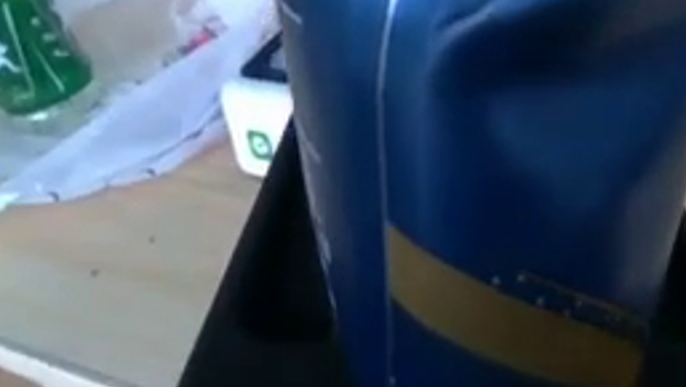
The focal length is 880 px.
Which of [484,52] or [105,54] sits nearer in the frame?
[484,52]

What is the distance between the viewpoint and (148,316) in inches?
17.95

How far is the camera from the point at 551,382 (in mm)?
69

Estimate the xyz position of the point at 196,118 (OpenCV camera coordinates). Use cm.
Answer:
(-9.2, -4.7, 55.7)

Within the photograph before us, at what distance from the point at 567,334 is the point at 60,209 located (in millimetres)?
536

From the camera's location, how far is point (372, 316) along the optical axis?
0.07 m

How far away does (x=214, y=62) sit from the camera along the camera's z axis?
0.58m

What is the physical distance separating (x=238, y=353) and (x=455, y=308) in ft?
0.08

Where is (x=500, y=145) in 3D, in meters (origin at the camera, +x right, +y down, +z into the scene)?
(0.010, -0.003, 0.057)

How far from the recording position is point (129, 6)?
0.75 metres

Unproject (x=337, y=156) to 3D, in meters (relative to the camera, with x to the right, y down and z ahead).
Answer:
(0.000, -0.003, 0.063)

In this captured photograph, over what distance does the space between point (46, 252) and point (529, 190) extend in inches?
20.16

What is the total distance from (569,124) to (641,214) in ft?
0.04

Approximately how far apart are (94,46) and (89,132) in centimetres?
19.5

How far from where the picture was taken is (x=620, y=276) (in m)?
0.07

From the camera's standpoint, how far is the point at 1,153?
0.64 m

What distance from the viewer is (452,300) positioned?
6.5 cm

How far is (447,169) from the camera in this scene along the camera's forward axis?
5.8cm
